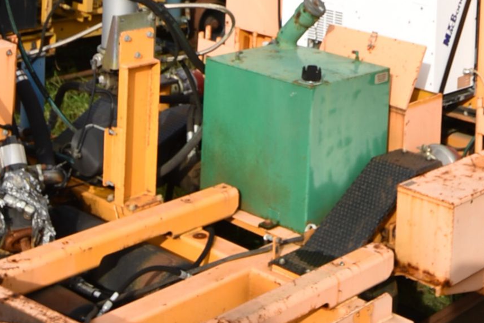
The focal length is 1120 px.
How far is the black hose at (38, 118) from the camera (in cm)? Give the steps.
Edge pixels: (19, 71), (49, 164)
Actual size ≈ 39.5 cm
Size in pixels = √((49 − 19)² + (164 − 71)²) = 98 px
Distance from the camera = focal length × actual size / size in pixels = 1120 × 39.5 / 98 = 451.4 cm
